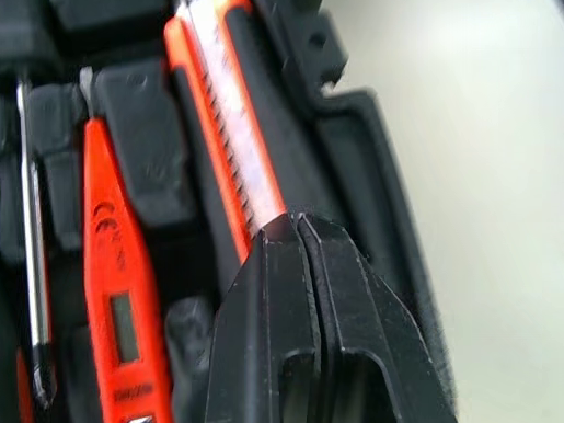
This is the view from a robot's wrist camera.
> Judging by depth only, is pixel column 24, row 308 nearer to the viewer than pixel column 136, row 25? Yes or no?
yes
> Judging by depth only, is pixel column 521, row 72 nearer to the viewer than the black-and-orange utility knife at column 229, row 124? Yes or no?
no
> Give an estimate of the distance between the black-and-orange utility knife at column 229, row 124 and pixel column 121, row 312. (Unit: meters)
0.058
> What is the direct line distance between pixel column 112, row 263 and pixel column 521, row 72? (Unit: meters)
0.151
> Report the depth value at pixel column 121, row 312. (Unit: meters)
0.108
> How far from pixel column 255, row 55 is pixel column 184, row 252? (Unit: meters)
0.060
